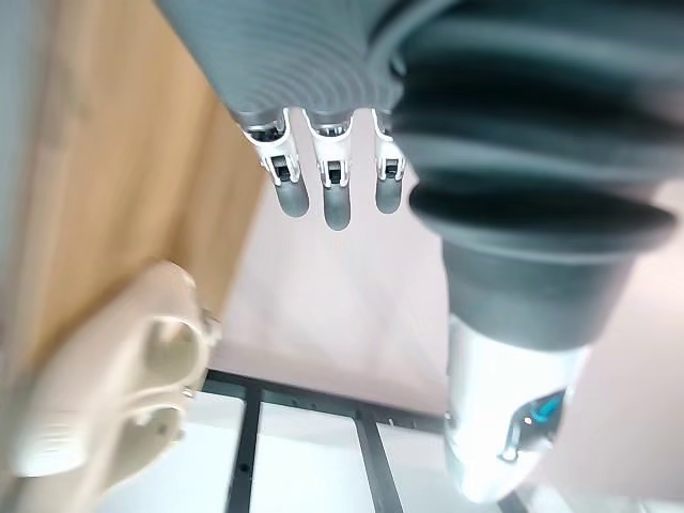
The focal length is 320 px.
Q1. Figure out whether the point at column 97, row 332 or the point at column 62, row 161 is nearer the camera. Return JSON.
A1. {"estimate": "point at column 62, row 161"}

Q2. Let me know whether the point at column 45, row 131 is farther from the camera than 70 millimetres. Return JSON.
A2. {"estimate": true}

Q3. Roughly how far is the point at column 74, row 463 from the point at column 471, row 439 in the actual scene, in millimeters? Return JSON.
A3. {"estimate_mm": 249}

